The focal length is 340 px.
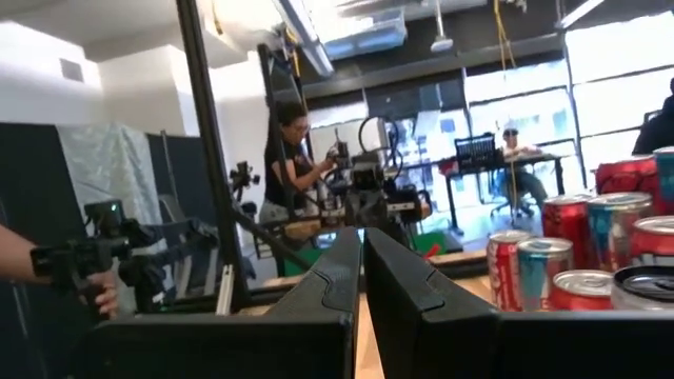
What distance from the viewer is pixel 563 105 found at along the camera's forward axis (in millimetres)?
4071

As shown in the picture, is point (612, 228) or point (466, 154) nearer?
point (612, 228)

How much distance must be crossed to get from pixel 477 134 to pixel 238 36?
3.040 metres

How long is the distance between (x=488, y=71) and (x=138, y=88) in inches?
158.02

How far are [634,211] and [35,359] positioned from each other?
10.678ft

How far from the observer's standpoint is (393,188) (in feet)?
2.059

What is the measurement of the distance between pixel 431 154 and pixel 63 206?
3.750m

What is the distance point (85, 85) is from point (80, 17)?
0.621m

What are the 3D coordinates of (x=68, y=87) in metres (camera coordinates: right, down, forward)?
(-2.449, -0.916, 3.122)

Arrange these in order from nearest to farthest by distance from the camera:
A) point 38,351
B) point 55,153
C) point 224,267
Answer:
point 224,267
point 38,351
point 55,153

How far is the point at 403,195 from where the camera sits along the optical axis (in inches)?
24.32

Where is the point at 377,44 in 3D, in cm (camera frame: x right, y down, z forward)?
(51.4, -176.1, 422.5)

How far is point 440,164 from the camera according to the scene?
428.9cm

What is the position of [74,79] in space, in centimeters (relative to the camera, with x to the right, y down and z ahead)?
(-246.2, -101.8, 320.1)

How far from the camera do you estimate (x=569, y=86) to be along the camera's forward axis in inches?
159.03

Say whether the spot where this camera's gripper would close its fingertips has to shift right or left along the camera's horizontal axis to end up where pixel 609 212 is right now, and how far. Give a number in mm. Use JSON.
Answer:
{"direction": "right", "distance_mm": 258}

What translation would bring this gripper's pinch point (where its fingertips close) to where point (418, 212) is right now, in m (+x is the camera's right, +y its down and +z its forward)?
(0.136, 0.025, 0.498)

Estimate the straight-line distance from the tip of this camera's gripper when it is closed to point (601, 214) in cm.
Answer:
34.8

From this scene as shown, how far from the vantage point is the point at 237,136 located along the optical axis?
12.403ft

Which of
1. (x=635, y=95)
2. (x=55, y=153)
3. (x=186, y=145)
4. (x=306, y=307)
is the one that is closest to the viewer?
(x=306, y=307)

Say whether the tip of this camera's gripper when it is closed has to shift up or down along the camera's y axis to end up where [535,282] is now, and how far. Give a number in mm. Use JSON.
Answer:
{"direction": "down", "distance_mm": 79}

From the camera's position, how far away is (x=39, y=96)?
2813mm

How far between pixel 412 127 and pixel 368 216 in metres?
3.985

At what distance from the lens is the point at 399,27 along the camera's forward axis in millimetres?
4140

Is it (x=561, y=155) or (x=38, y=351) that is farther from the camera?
(x=561, y=155)

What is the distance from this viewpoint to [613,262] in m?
0.338

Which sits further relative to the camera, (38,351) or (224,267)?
(38,351)
